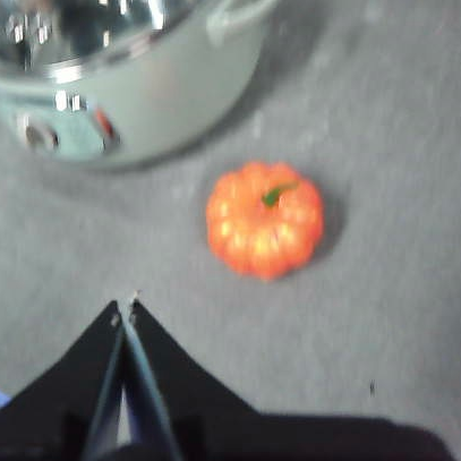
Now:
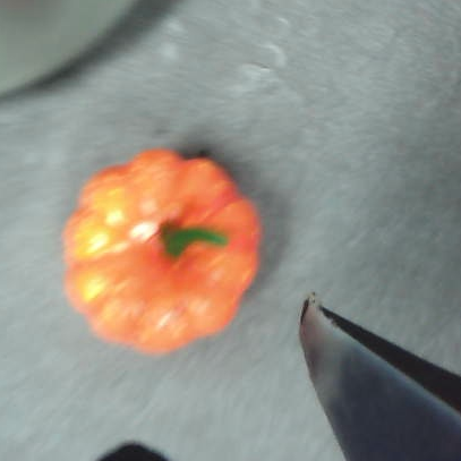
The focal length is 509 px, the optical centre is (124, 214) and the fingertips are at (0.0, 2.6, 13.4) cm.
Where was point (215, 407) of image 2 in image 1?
[307, 320]
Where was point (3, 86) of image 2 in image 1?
[164, 146]
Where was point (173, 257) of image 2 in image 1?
[269, 207]
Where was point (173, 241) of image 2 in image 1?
[268, 200]
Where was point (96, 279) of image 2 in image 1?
[226, 224]
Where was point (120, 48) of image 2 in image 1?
[226, 131]
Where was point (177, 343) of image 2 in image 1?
[276, 261]
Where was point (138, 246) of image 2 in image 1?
[248, 205]
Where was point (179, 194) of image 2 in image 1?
[269, 178]
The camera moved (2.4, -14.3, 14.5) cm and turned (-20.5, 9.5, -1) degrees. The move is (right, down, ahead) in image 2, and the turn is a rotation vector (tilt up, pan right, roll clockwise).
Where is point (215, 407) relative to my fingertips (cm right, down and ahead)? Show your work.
Match in image 1: (307, 320)
Lens distortion: small
With the camera's turn undone = (307, 320) rotated by (20.5, -9.5, 1) degrees = (214, 137)
Disparity in y = 137 - 407 = -270 px
Pixels from centre = 137 - 214 = -77 px
Depth = (focal length * move down - pixels from centre * move ahead) / disparity = (509 * (-14.3) - (-77) * 14.5) / (-270) = (-7278.7 - (-1116.5)) / (-270) = -6162.2 / (-270) = 22.8 cm
Right of the camera = (x - centre x) * depth / focal length = (215 - 124) * 22.8 / 509 = 4.1 cm
Down from the camera = (y - centre y) * depth / focal length = (407 - 214) * 22.8 / 509 = 8.6 cm
From the fingertips = (right, down, depth) - fingertips = (4.1, 8.6, 22.8) - (0.0, 2.6, 13.4) = (4.1, 6.0, 9.4) cm
Is that point where the fingertips would close? no
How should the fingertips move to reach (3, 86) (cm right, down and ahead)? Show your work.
Match in image 1: (164, 146)
Lens distortion: small
With the camera's turn undone = (164, 146) rotated by (20.5, -9.5, 1) degrees = (81, -58)
Disparity in y = -58 - 86 = -144 px
Pixels from centre = -58 - 214 = -272 px
Depth = (focal length * move down - pixels from centre * move ahead) / disparity = (509 * (-14.3) - (-272) * 14.5) / (-144) = (-7278.7 - (-3944)) / (-144) = -3334.7 / (-144) = 23.2 cm
Right of the camera = (x - centre x) * depth / focal length = (3 - 124) * 23.2 / 509 = -5.5 cm
Down from the camera = (y - centre y) * depth / focal length = (86 - 214) * 23.2 / 509 = -5.8 cm
From the fingertips = (right, down, depth) - fingertips = (-5.5, -5.8, 23.2) - (0.0, 2.6, 13.4) = (-5.5, -8.4, 9.8) cm
Is that point where the fingertips would close? no
